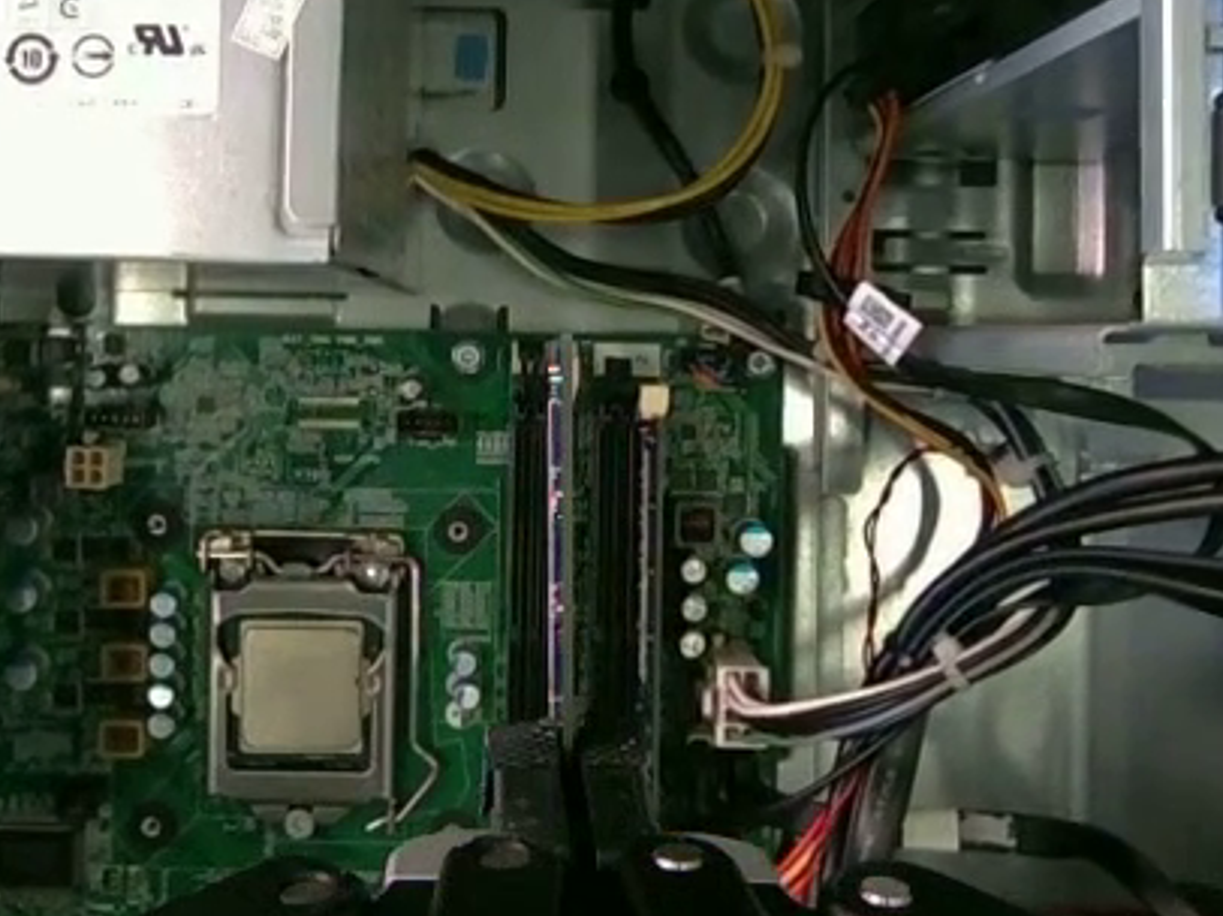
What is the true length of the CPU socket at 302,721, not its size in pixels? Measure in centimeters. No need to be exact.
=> 7 centimeters
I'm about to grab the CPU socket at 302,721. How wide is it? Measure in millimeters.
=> 44 millimeters
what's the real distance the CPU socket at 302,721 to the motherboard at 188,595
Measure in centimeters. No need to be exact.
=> 4 centimeters
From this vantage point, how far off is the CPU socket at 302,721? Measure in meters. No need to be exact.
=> 0.29 meters
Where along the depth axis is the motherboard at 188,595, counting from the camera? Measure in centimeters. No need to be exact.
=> 30 centimeters
